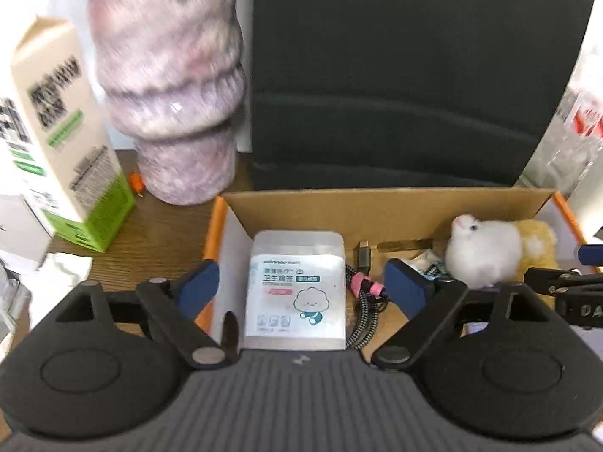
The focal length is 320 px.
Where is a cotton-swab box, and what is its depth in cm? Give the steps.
Location: (297, 288)
Opposite edges: (246, 289), (346, 291)
Span in pixels = √((346 − 246)² + (291 − 289)²) = 100 px
Physical span ≈ 6.2 cm
Depth = focal length × physical span / span in pixels = 320 × 6.2 / 100 = 19.8 cm
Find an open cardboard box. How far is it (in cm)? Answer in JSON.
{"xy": [372, 207], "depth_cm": 24.0}
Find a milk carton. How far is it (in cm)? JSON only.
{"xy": [52, 139], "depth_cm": 17.3}
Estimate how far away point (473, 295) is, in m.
0.085
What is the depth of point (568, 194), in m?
0.295
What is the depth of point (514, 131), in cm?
22.2
